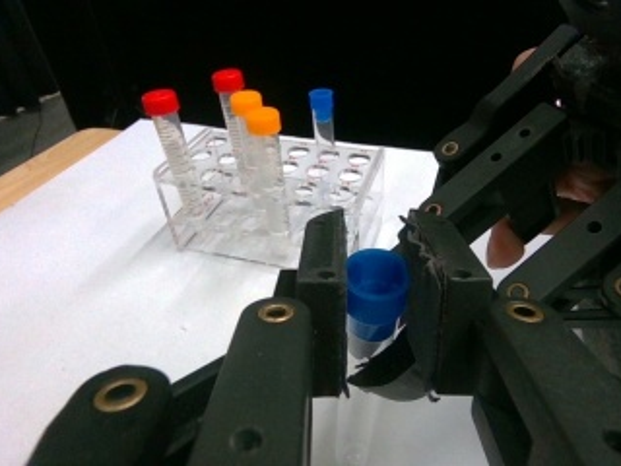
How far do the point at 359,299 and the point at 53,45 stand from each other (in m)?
1.464

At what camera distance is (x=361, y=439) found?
22.2 centimetres

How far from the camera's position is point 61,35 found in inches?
47.22

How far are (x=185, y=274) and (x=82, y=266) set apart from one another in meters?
0.087

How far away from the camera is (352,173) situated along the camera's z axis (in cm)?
30.2

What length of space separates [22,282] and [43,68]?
7.807 feet

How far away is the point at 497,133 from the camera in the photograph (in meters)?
0.132

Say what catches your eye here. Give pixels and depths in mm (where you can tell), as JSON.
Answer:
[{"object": "blue cap", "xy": [375, 296], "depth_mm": 88}, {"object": "clear plastic rack", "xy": [216, 233]}]

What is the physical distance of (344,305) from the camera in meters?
0.077

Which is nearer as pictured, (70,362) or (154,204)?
(70,362)

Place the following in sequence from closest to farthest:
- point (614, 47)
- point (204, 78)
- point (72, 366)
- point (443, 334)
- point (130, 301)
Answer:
1. point (443, 334)
2. point (614, 47)
3. point (72, 366)
4. point (130, 301)
5. point (204, 78)

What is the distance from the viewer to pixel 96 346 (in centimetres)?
28.1

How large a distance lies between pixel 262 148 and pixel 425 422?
189 mm

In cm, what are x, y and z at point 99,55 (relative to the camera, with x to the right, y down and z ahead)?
(-58.6, -49.7, 120.2)

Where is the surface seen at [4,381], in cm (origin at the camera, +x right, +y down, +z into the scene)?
(-18.6, 9.0, 26.5)

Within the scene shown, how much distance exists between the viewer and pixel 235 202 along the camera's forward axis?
12.82 inches

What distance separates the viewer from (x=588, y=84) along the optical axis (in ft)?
0.362

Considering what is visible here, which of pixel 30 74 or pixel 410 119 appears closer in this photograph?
pixel 410 119
